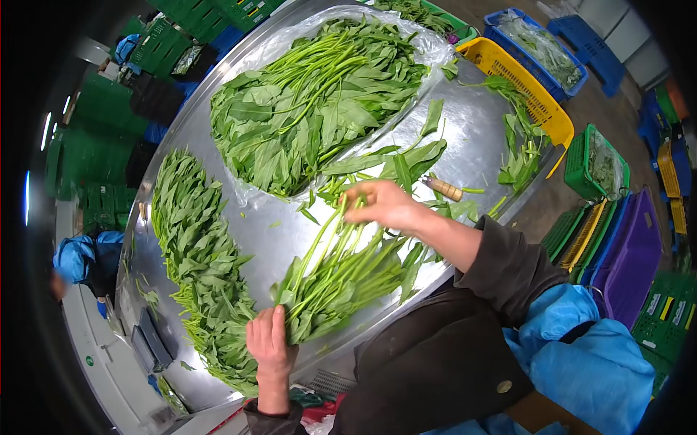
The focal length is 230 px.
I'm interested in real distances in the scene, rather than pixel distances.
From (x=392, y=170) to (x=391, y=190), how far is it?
20.3 cm

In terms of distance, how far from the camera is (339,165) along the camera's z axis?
49.7 centimetres

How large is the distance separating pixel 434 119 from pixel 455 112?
7.5 cm

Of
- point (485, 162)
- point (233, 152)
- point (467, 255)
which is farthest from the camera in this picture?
point (485, 162)

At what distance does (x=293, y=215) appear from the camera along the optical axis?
53.3cm

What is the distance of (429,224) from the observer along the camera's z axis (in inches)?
11.15

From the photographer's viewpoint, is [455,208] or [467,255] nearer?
[467,255]

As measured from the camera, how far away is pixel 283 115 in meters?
0.430

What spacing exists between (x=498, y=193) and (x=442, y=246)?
0.297 meters

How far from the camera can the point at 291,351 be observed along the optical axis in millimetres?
299

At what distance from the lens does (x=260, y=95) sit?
0.406 metres

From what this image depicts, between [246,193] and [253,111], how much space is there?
0.213 metres

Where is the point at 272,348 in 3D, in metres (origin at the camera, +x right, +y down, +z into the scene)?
(-0.138, 0.187, 0.265)

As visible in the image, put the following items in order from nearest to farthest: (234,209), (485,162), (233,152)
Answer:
(233,152) → (485,162) → (234,209)

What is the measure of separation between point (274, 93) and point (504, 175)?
0.558 metres

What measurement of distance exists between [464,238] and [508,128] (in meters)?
0.384

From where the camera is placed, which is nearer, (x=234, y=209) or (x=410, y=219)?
(x=410, y=219)

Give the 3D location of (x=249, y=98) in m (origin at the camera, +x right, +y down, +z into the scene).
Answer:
(-0.265, -0.273, 0.397)

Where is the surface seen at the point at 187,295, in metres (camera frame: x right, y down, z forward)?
(-0.633, 0.269, 0.566)

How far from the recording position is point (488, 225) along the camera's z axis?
27.5cm

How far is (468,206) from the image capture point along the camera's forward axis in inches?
18.68

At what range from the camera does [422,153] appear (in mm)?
489

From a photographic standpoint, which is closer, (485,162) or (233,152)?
(233,152)
